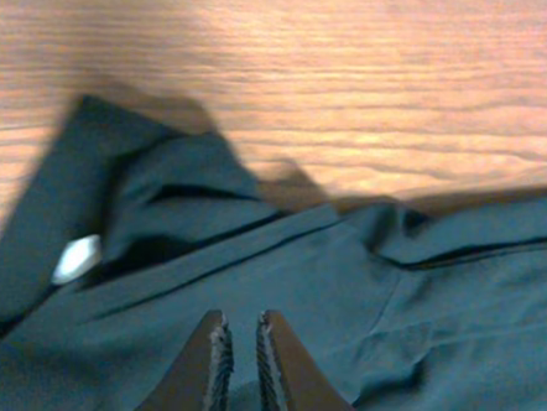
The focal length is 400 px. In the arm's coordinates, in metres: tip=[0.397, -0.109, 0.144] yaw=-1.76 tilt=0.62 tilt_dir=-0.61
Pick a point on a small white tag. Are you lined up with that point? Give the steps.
Small white tag: at (81, 258)
Where the gripper would land if it went straight down: (172, 270)
Offset right in the image ≈ -0.051 m
Offset up in the image ≈ 0.006 m
Image right, in the arm's axes = (cos(yaw), sin(yaw)) = (cos(-1.76), sin(-1.76)) = (-0.188, -0.982)
Image up, in the arm's axes = (-sin(yaw), cos(yaw)) = (0.982, -0.188)
Move = offset right * image right + offset up * image up = -0.051 * (-0.188, -0.982) + 0.006 * (0.982, -0.188) = (0.015, 0.049) m
Target = tip + move = (0.397, -0.109) + (0.015, 0.049) = (0.412, -0.060) m
Distance to move = sqrt(0.015^2 + 0.049^2) = 0.051 m
Lined up (within 0.02 m)? 0.051 >= 0.02, so no
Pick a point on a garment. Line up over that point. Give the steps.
Garment: at (462, 311)
Where the gripper would land if it went straight down: (172, 270)
Offset right in the image ≈ 0.210 m
Offset up in the image ≈ -0.033 m
Image right, in the arm's axes = (cos(yaw), sin(yaw)) = (cos(-1.76), sin(-1.76)) = (-0.188, -0.982)
Image up, in the arm's axes = (-sin(yaw), cos(yaw)) = (0.982, -0.188)
Move = offset right * image right + offset up * image up = 0.210 * (-0.188, -0.982) + (-0.033) * (0.982, -0.188) = (-0.072, -0.200) m
Target = tip + move = (0.397, -0.109) + (-0.072, -0.200) = (0.325, -0.309) m
Distance to move = sqrt((-0.072)^2 + (-0.200)^2) = 0.213 m
Lined up already (within 0.02 m)? 0.213 >= 0.02, so no
